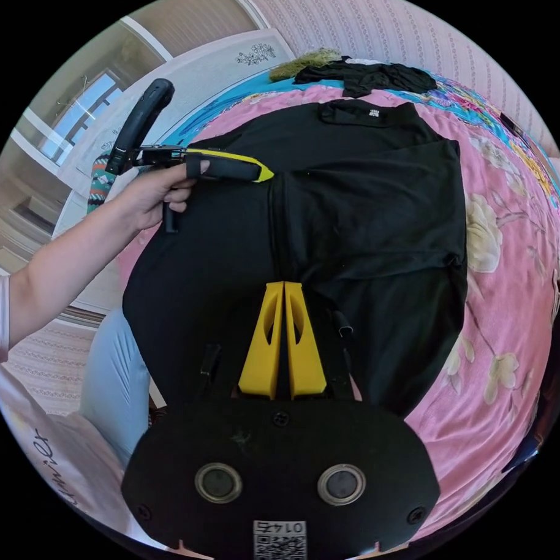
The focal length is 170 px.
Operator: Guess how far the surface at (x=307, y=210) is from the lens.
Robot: 17.5 cm.
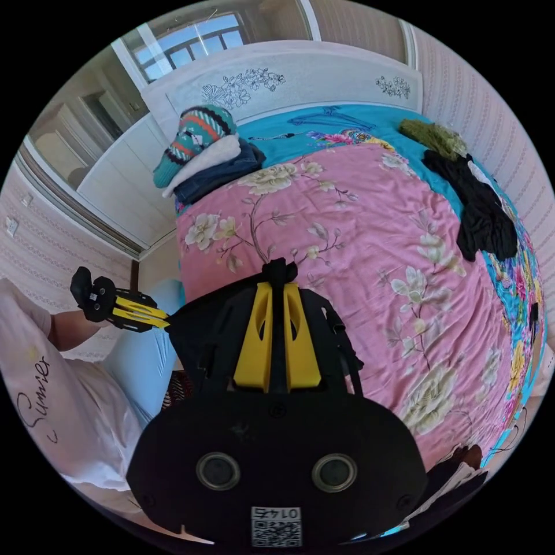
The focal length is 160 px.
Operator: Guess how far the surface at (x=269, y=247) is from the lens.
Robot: 33.2 cm.
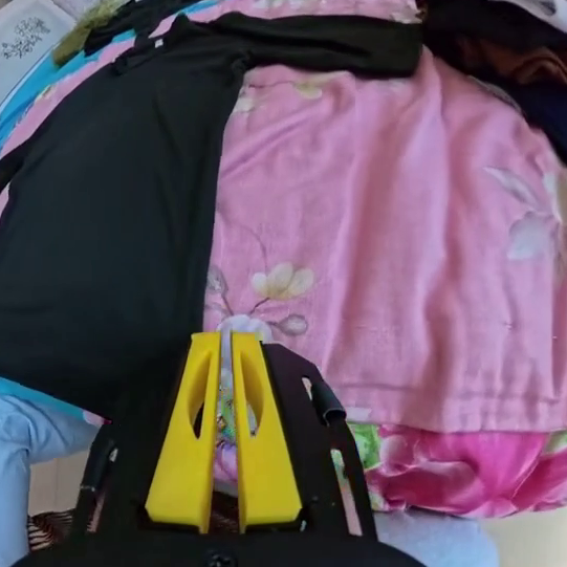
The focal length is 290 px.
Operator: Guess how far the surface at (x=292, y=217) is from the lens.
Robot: 21.1 cm.
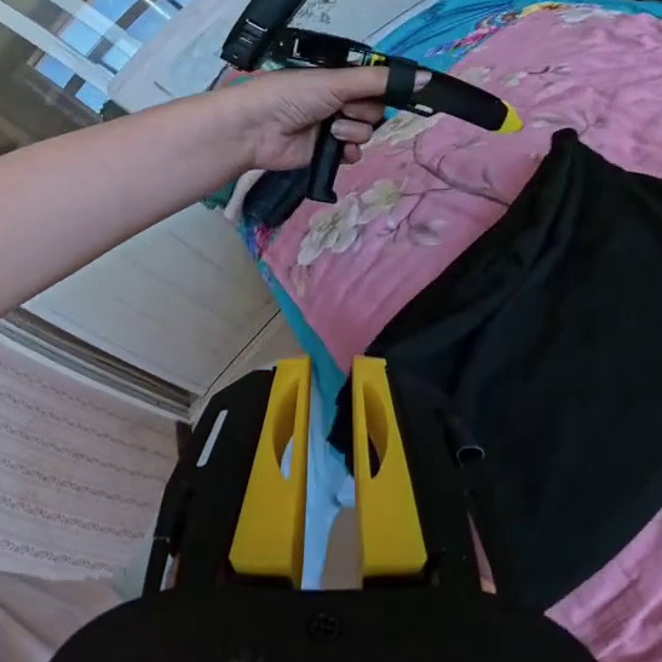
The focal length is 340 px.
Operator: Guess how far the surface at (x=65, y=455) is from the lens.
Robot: 86.1 cm.
